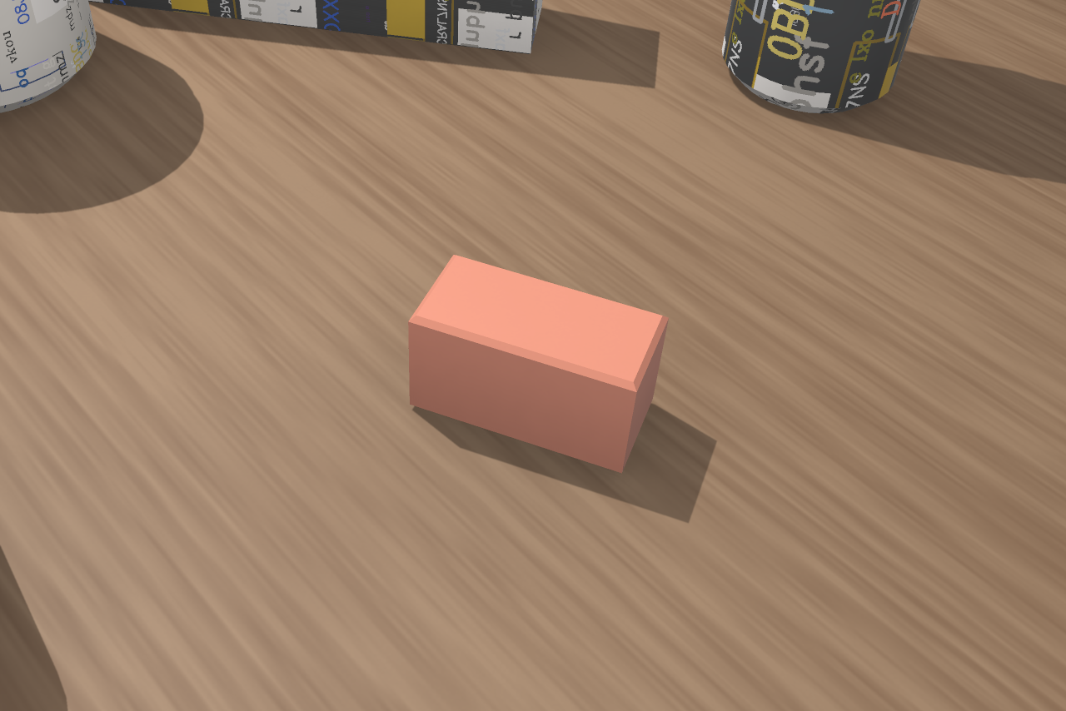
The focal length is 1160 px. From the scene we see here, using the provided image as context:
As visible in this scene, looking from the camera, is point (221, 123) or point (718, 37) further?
point (718, 37)

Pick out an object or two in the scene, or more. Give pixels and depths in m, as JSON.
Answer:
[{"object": "block", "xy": [535, 360], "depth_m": 0.264}]

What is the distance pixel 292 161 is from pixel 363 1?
81mm

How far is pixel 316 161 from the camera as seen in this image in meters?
0.362

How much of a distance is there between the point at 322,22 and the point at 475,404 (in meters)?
0.198

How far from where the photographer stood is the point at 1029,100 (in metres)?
0.416

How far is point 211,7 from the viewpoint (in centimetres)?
41.8

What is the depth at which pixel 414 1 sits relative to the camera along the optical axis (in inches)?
16.00

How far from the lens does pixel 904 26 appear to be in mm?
381

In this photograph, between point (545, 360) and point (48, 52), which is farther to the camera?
point (48, 52)

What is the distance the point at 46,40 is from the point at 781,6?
23.3cm

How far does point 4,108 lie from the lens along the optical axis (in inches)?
14.45

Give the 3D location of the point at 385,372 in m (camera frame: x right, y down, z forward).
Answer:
(-0.038, 0.004, 0.300)

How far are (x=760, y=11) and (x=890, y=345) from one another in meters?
0.129

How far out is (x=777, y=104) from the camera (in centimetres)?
40.2

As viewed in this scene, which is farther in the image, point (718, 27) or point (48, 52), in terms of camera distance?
point (718, 27)

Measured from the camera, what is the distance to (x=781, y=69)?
0.387 metres

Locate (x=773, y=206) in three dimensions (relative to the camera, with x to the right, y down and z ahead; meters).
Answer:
(0.075, -0.047, 0.361)
